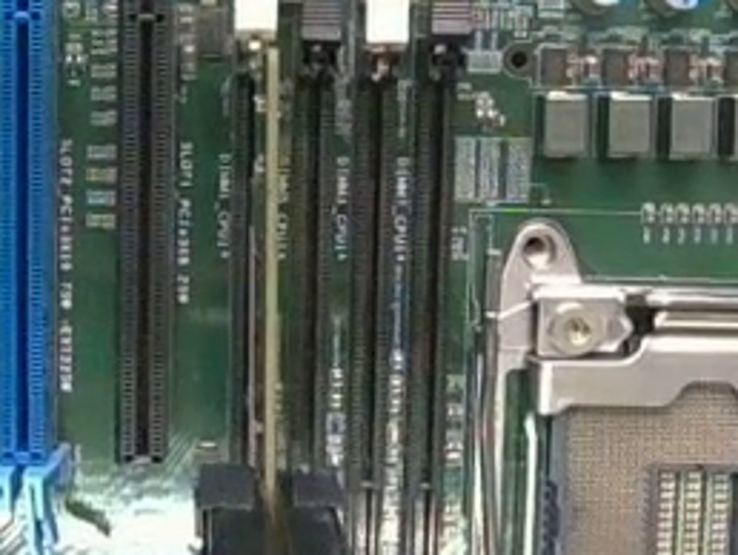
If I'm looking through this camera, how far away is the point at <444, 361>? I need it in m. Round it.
0.20 meters.

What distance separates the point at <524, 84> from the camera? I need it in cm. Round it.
20 centimeters.

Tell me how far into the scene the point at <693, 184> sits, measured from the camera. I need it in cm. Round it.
20 centimeters.

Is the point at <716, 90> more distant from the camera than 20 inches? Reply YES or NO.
NO.

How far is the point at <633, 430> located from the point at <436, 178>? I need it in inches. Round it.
2 inches.

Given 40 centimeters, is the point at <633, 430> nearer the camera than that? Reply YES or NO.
YES.

